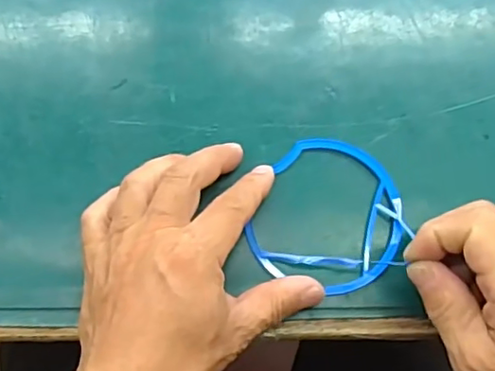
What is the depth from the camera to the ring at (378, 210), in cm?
34.1
